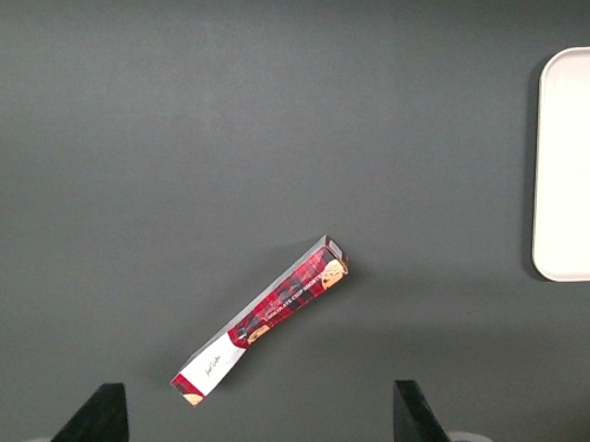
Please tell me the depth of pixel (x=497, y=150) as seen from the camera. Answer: 539 millimeters.
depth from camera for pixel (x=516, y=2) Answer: 518 millimeters.
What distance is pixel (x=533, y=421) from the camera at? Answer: 580 millimeters.
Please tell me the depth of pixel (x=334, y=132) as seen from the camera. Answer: 544 millimeters.
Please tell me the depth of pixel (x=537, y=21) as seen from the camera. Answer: 520 millimeters.
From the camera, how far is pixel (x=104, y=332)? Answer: 588 millimeters.
